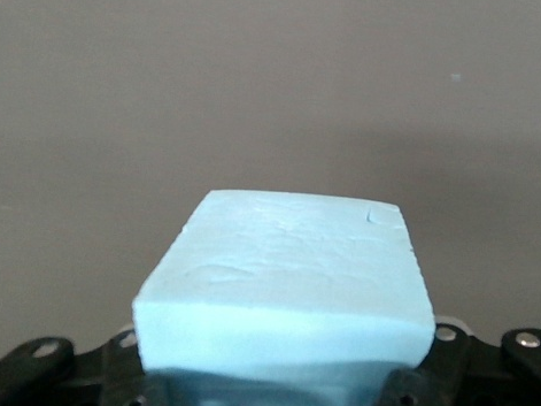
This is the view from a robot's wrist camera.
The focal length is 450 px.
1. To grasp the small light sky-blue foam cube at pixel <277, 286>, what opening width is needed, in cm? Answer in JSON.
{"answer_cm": 6.5}
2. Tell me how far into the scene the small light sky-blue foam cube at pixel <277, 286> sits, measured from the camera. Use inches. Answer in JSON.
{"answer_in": 4.1}
